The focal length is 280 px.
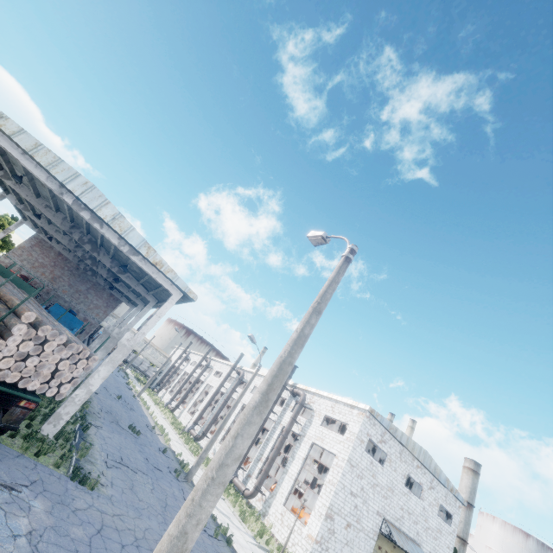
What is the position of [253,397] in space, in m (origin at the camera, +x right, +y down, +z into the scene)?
(-0.40, 2.10, 4.82)

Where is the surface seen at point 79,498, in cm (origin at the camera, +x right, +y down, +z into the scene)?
(-639, 723, 898)

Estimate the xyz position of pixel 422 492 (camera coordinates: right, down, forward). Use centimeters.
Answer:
(1366, 2018, 2578)

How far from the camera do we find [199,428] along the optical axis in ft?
126

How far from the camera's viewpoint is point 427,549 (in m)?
25.1

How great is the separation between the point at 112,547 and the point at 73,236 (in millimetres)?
17213

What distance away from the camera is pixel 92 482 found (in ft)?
32.5

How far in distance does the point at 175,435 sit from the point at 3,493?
27.7m

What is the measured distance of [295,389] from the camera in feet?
95.1

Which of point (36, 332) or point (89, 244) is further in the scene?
point (89, 244)

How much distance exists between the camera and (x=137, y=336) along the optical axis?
13547mm

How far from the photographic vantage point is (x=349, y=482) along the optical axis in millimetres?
21078

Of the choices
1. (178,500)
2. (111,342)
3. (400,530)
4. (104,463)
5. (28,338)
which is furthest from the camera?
(400,530)

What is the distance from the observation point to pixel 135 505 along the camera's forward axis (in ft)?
36.0

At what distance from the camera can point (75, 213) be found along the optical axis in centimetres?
1694

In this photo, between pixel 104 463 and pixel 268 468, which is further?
pixel 268 468

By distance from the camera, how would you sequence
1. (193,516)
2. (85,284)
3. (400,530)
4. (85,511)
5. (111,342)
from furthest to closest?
(85,284)
(400,530)
(111,342)
(85,511)
(193,516)

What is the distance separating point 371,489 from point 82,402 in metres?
22.3

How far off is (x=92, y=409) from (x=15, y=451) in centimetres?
1122

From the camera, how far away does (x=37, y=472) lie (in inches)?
346

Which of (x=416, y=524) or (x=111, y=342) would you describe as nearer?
(x=111, y=342)

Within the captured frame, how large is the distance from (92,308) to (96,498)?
81.5 ft

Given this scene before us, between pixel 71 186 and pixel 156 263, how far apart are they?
4915mm
